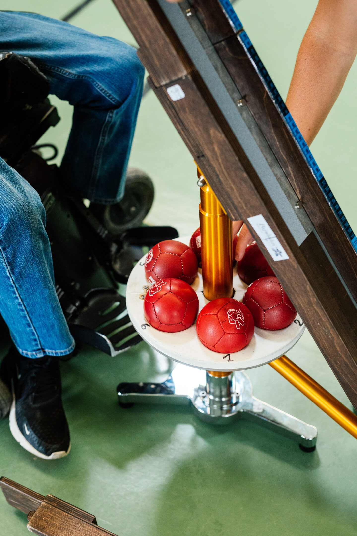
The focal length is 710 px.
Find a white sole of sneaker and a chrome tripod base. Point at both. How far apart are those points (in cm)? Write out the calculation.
White sole of sneaker: at (26, 443), depth ≈ 127.5 cm
Chrome tripod base: at (218, 402), depth ≈ 128.2 cm
Difference across the image ≈ 35.1 cm
Depth difference = 128.2 - 127.5 = 0.7 cm
Distance = √(difference across the image² + depth difference²) = √(35.1² + 0.7²) = 35.1 cm
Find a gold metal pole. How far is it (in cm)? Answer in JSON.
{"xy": [214, 244], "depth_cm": 102.7}
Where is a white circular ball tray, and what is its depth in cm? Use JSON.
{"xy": [190, 340], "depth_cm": 105.1}
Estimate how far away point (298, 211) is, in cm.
91.0
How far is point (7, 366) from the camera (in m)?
1.398
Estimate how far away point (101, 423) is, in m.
1.330
